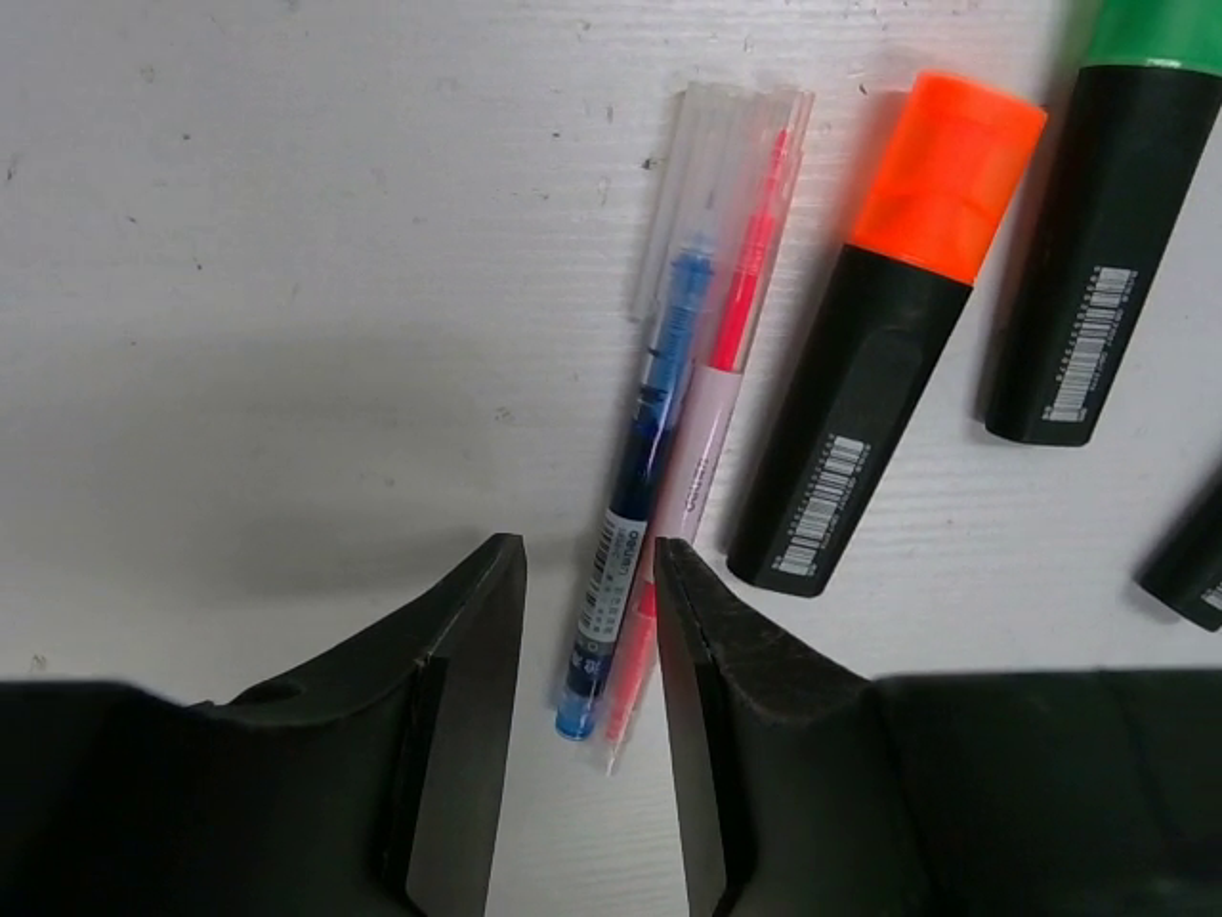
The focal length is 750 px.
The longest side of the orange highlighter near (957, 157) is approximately 10.4 centimeters.
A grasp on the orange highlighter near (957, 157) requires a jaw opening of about 2.5 centimeters.
